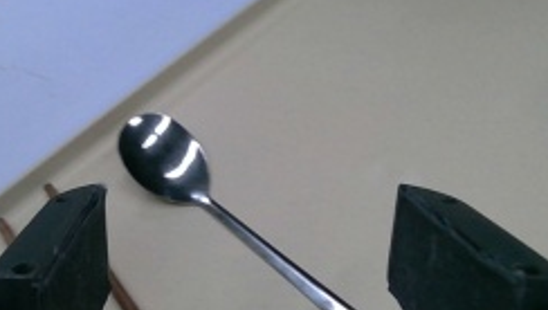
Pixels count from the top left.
Please tell me the depth of the spoon @ x=268, y=252 as seen from the camera. (Unit: mm)
196

Tell me: the spot at pixel x=10, y=275 or the spot at pixel x=275, y=147, which is nearer the camera?
spot at pixel x=10, y=275

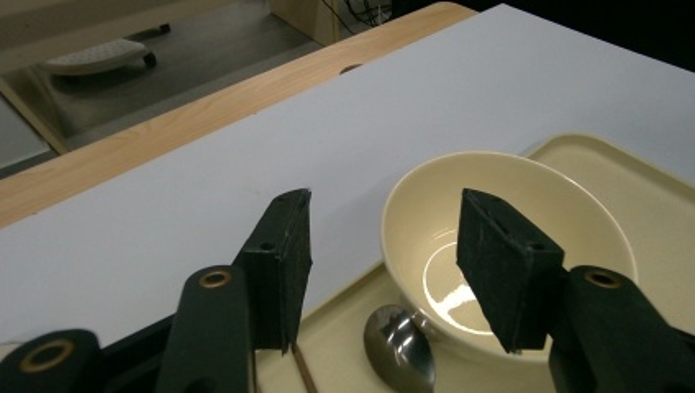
Please tell me the depth of the bowl @ x=435, y=216 as seen from the camera. (Unit: mm)
231

Tell me: the spot at pixel x=482, y=271 or the spot at pixel x=105, y=94, which is nearer the camera?
spot at pixel x=482, y=271

